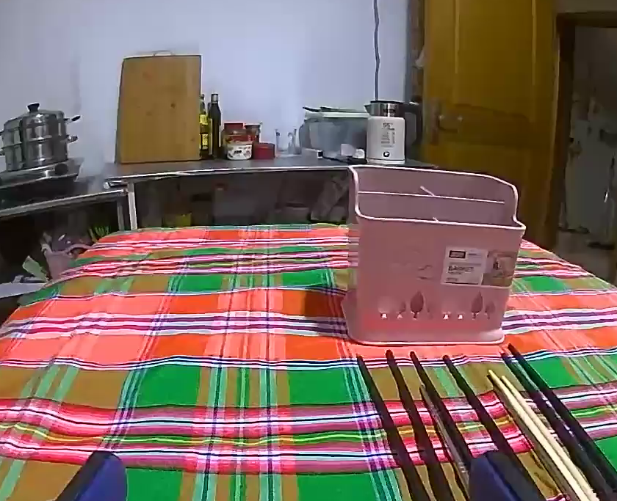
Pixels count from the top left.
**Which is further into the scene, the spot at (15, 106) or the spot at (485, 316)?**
spot at (15, 106)

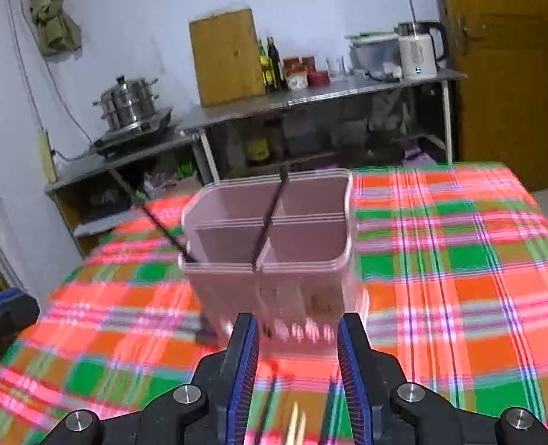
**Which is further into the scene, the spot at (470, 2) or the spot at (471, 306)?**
spot at (470, 2)

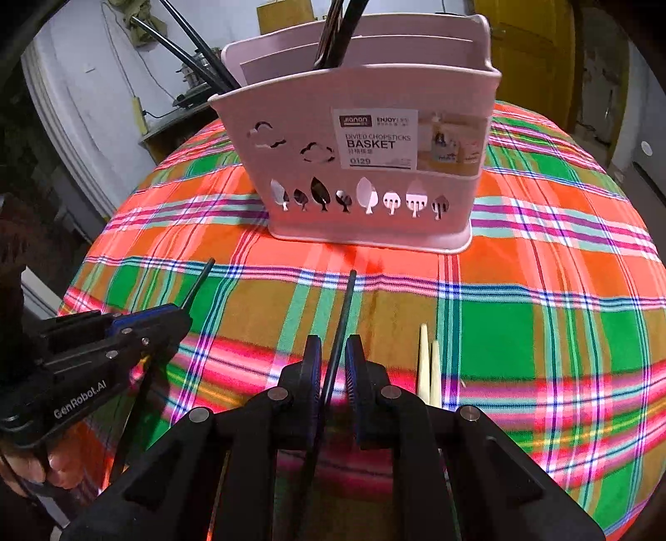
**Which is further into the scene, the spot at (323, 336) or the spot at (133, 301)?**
spot at (133, 301)

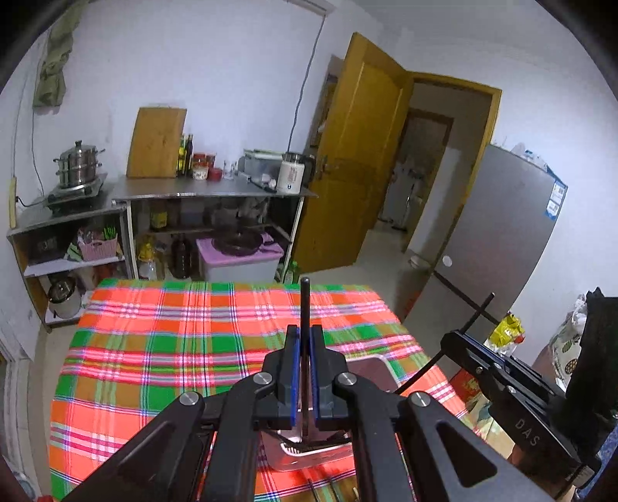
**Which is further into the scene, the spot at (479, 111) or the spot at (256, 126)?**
spot at (479, 111)

